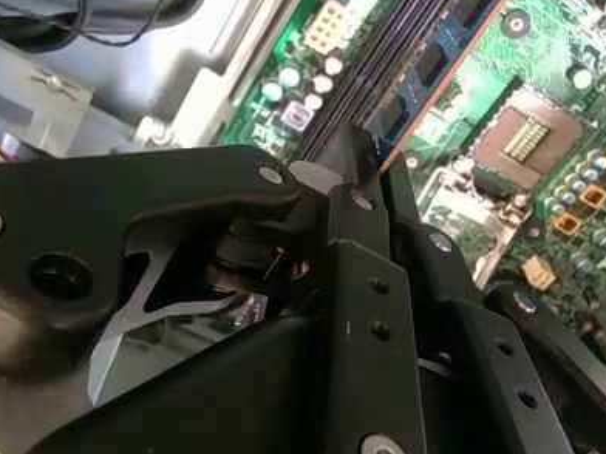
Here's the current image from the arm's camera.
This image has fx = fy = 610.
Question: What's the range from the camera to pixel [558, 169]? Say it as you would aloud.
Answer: Two hundred seventy-seven millimetres.

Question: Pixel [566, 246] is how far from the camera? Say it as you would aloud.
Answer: Three hundred one millimetres.

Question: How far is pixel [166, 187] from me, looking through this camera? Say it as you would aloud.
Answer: Ninety-four millimetres.

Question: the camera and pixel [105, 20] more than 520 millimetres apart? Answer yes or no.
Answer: No.

